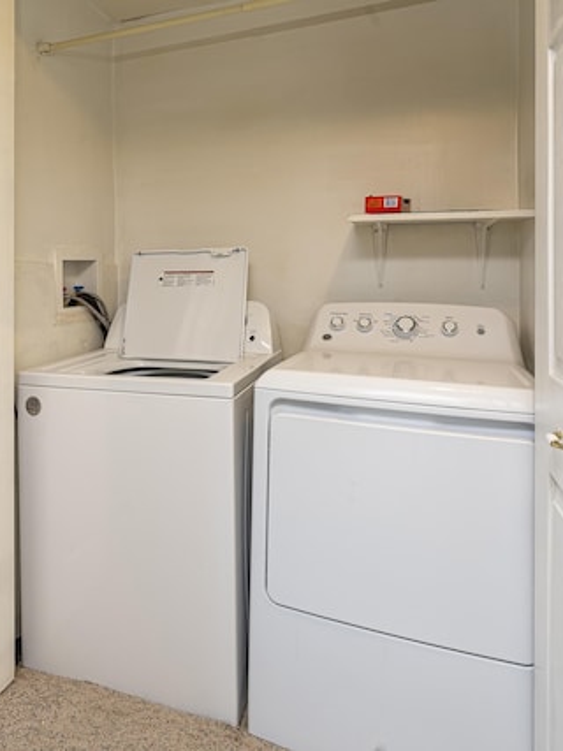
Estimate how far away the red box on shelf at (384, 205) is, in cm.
203.1
